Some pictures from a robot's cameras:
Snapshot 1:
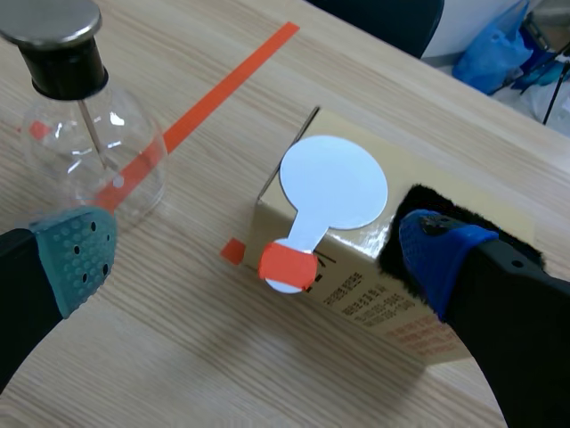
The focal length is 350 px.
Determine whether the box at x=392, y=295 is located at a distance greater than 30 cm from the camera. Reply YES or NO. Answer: NO
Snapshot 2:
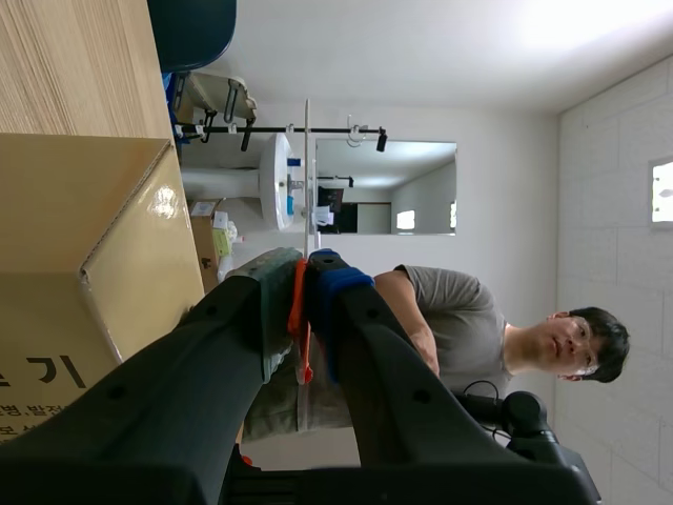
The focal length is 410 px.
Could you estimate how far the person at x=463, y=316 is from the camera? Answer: 103.0 cm
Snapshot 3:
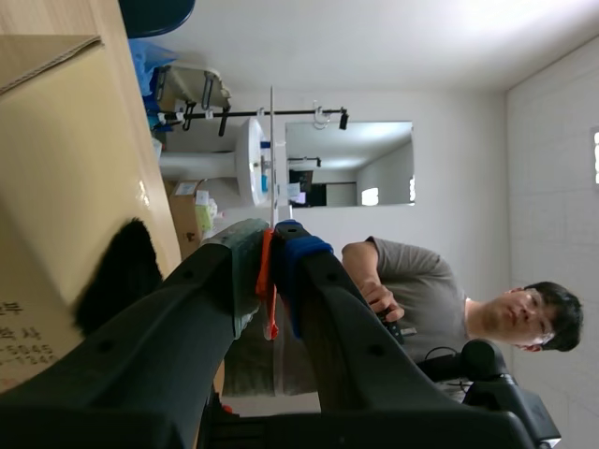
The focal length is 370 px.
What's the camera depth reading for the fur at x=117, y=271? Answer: 17.9 cm
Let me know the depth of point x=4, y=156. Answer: 10.9 cm
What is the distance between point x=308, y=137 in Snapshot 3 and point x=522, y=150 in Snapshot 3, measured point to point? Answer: 140.7 cm
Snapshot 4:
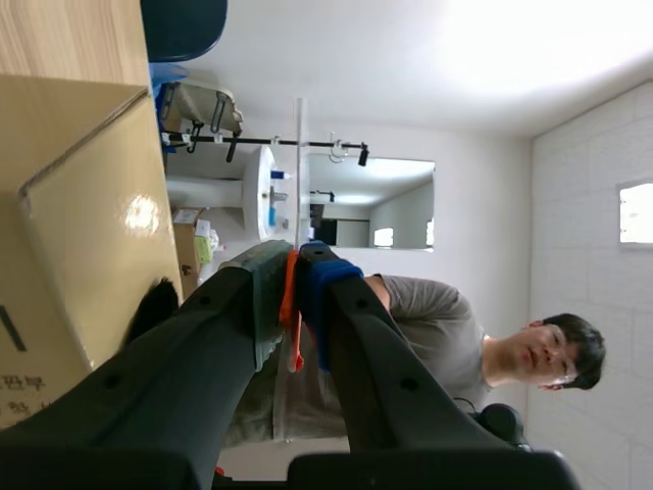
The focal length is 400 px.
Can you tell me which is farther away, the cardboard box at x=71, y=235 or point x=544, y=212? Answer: point x=544, y=212
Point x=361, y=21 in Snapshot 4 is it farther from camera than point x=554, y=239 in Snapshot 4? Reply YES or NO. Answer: NO
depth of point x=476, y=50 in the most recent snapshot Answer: 161.8 cm
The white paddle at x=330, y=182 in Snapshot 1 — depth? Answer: 22.1 cm
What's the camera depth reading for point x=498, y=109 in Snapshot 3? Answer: 243.0 cm
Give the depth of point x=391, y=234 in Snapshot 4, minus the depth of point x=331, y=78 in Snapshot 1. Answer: 252.5 cm
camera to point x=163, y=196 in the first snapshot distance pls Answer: 30.9 cm
